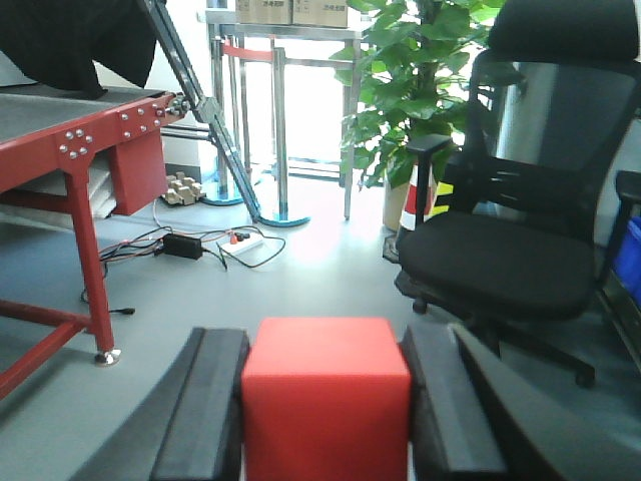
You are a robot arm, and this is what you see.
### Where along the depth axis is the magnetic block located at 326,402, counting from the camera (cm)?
approximately 9.1 cm

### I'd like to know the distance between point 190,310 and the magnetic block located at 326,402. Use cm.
approximately 185.7 cm

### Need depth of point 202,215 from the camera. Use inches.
approximately 104.3 in

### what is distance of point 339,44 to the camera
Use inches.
approximately 102.4 in

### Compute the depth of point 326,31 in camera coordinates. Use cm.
approximately 225.2 cm

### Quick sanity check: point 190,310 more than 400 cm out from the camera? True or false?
false

